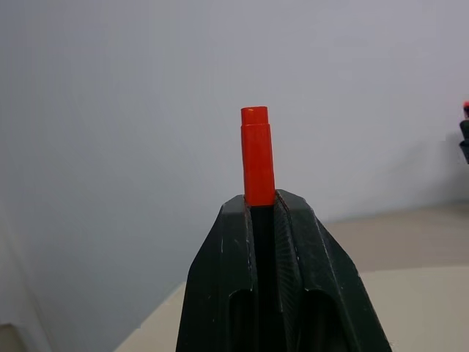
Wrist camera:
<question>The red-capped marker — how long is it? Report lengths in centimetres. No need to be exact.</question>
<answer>3</answer>
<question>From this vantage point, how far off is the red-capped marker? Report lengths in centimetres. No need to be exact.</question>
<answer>10</answer>
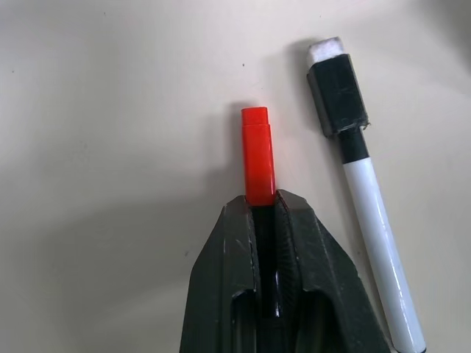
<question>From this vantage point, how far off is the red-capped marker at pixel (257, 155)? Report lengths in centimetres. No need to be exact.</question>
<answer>10</answer>
